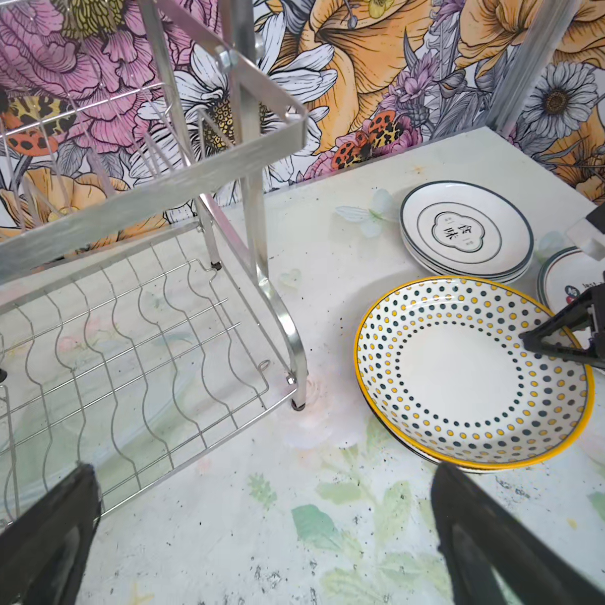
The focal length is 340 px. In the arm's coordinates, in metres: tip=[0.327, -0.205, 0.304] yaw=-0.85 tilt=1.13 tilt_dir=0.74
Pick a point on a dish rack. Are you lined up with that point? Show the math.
Dish rack: at (57, 235)
Spot straight below the gripper: (276, 550)
Offset right in the image ~ -0.060 m
Offset up in the image ~ 0.058 m
Image right, in the arm's axes = (cos(yaw), sin(yaw)) = (cos(-0.85), sin(-0.85)) = (0.660, -0.751)
Image up, in the arm's axes = (-sin(yaw), cos(yaw)) = (0.751, 0.660)
Move = offset right * image right + offset up * image up = -0.060 * (0.660, -0.751) + 0.058 * (0.751, 0.660) = (0.004, 0.083) m
Goal = tip + move = (0.327, -0.205) + (0.004, 0.083) = (0.331, -0.122) m
Length of the move = sqrt(0.004**2 + 0.083**2) = 0.083 m
Lined up (within 0.02 m)? 0.083 >= 0.02, so no
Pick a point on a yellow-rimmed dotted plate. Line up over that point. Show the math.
Yellow-rimmed dotted plate: at (471, 366)
Spot straight below the gripper: (276, 550)
Offset right in the image ~ 0.233 m
Offset up in the image ~ 0.160 m
Image right, in the arm's axes = (cos(yaw), sin(yaw)) = (cos(-0.85), sin(-0.85)) = (0.660, -0.751)
Image up, in the arm's axes = (-sin(yaw), cos(yaw)) = (0.751, 0.660)
Move = offset right * image right + offset up * image up = 0.233 * (0.660, -0.751) + 0.160 * (0.751, 0.660) = (0.274, -0.069) m
Goal = tip + move = (0.327, -0.205) + (0.274, -0.069) = (0.601, -0.274) m
Length of the move = sqrt(0.274**2 + (-0.069)**2) = 0.283 m
Lined up already (within 0.02 m)? 0.283 >= 0.02, so no
